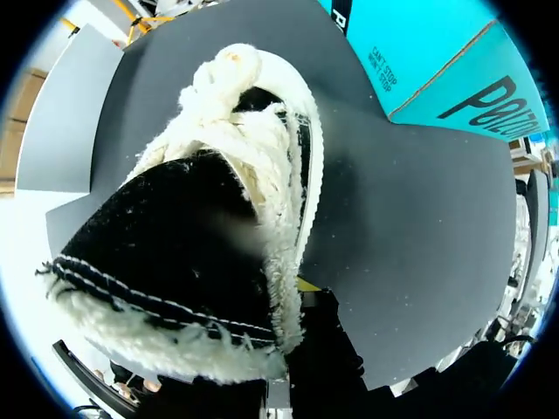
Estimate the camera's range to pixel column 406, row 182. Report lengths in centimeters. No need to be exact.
About 14 cm.
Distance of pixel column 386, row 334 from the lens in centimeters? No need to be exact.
Roughly 15 cm from the viewpoint.
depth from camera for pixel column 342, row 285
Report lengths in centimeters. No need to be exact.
15 cm from the camera.
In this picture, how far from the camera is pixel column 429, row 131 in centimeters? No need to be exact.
Looks like 14 cm.
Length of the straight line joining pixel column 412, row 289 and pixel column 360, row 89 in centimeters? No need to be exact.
Roughly 21 cm.
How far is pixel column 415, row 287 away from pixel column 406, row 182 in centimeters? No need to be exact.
Just about 11 cm.
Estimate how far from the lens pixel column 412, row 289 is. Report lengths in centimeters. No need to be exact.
I'd estimate 14 cm.
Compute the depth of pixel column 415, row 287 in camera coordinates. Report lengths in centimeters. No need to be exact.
The depth is 14 cm.
